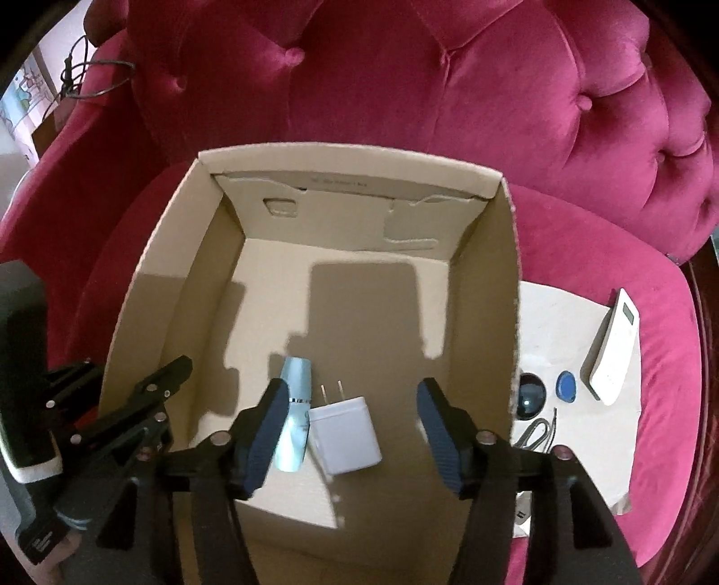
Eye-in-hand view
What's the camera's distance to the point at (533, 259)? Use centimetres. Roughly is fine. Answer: I'd say 24 cm.
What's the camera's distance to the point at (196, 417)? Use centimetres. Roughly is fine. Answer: I'd say 20 cm.
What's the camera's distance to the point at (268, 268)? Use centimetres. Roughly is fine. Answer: I'd say 25 cm.
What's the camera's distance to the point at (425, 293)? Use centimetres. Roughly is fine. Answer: I'd say 23 cm.
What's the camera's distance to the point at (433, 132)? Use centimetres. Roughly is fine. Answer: I'd say 27 cm.
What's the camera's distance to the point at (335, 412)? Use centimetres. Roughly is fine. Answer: I'd say 18 cm.
